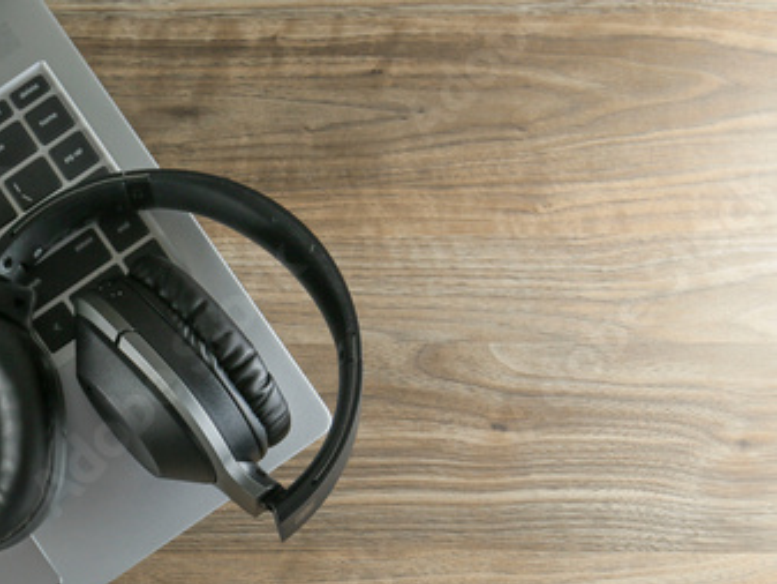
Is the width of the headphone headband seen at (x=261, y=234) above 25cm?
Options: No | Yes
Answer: No
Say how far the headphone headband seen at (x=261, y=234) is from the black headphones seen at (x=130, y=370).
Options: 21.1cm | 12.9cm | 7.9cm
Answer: 7.9cm
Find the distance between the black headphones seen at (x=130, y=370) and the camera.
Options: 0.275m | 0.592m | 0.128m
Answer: 0.592m
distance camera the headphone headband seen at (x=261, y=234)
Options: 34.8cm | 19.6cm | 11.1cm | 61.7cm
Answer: 61.7cm
